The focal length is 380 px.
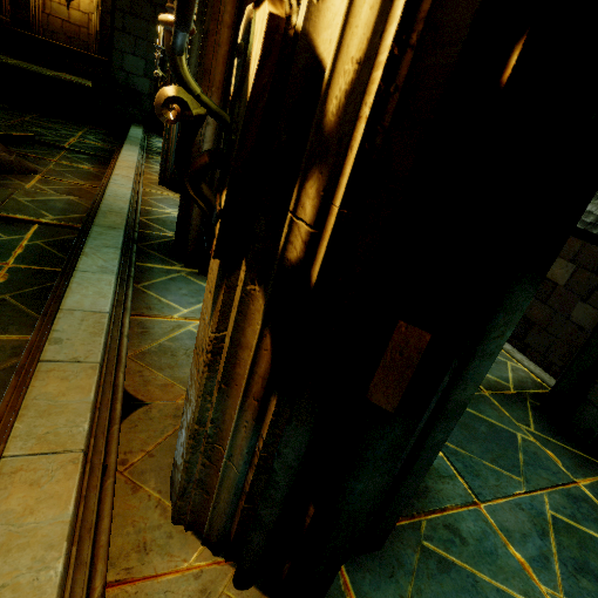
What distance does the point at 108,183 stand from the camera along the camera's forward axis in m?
5.33

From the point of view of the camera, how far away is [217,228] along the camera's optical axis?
1078mm

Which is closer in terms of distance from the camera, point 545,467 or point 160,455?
point 160,455

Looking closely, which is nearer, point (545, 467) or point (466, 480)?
point (466, 480)

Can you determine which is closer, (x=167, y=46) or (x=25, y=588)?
(x=167, y=46)

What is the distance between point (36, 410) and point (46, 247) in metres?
2.85

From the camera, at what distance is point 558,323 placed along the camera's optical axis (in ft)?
38.5

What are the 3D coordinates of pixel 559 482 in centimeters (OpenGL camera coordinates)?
(184, -129, -249)

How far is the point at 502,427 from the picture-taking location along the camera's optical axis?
2.90 m

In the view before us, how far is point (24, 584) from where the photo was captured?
48.5 inches

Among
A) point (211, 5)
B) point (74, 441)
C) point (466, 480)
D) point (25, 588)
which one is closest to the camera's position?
point (25, 588)

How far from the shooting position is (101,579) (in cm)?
138

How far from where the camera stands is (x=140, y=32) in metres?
10.4

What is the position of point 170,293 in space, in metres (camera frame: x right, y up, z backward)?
(-1.12, 0.04, -3.39)

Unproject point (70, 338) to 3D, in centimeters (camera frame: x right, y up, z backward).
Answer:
(-135, -24, -233)

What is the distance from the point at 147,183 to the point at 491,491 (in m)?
6.39

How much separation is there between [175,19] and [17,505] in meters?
1.67

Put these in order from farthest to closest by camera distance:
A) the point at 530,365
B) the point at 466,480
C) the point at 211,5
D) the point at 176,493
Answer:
the point at 530,365 → the point at 211,5 → the point at 466,480 → the point at 176,493

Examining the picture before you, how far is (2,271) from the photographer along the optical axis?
351cm

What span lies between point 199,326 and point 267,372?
15.7 inches

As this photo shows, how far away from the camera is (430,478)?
222 cm

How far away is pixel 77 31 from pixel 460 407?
62.7 feet

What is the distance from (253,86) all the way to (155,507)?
1.72 m
